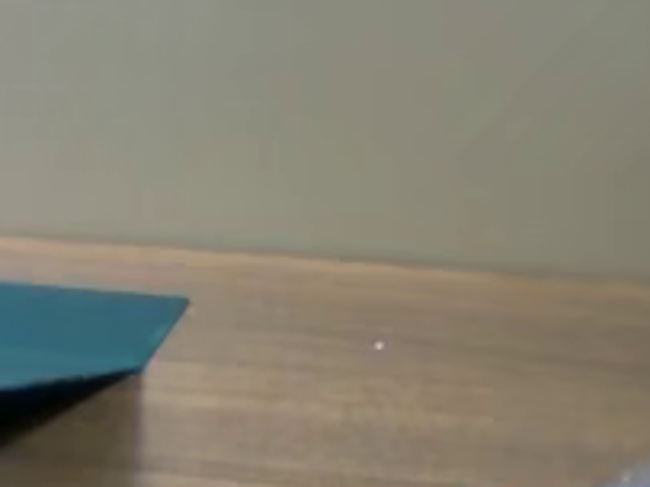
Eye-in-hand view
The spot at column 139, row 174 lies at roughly 64.8 centimetres from the camera.
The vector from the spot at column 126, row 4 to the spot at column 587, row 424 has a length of 34.4 centimetres.
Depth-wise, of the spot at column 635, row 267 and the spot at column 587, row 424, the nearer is the spot at column 587, row 424.
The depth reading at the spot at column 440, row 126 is 60.4 centimetres.
